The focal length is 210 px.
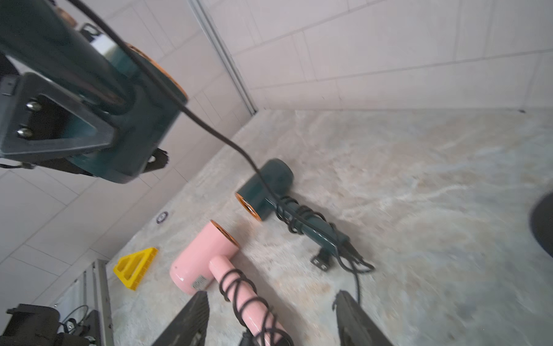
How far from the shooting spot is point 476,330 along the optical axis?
0.206 metres

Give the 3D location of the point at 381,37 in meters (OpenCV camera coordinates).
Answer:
(0.210, -0.251, 0.431)

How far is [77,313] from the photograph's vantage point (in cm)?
49.1

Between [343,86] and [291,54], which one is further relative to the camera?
[291,54]

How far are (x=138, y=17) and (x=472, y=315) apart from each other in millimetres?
906

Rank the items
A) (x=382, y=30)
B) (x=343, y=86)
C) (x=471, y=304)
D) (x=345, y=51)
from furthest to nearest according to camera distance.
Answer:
1. (x=343, y=86)
2. (x=345, y=51)
3. (x=382, y=30)
4. (x=471, y=304)

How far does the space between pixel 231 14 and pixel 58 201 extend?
0.706 meters

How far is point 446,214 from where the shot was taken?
28.9 centimetres

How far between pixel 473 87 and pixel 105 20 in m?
0.863

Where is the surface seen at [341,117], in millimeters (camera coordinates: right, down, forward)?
(169, -134, 550)

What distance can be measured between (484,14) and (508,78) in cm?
10.4

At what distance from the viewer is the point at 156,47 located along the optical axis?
64.2 cm

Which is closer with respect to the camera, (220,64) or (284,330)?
(284,330)

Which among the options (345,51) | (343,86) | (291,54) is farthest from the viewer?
(291,54)

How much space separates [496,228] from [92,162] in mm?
433

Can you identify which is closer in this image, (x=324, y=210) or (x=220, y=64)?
(x=324, y=210)

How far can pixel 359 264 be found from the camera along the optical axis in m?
0.272

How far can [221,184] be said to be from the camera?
1.950ft

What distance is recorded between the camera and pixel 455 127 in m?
0.376

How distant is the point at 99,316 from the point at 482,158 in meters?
0.805

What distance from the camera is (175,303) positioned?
386 mm

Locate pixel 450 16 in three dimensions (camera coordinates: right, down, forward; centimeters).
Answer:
(27.9, -23.4, 35.2)

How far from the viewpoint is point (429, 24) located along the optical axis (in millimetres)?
375
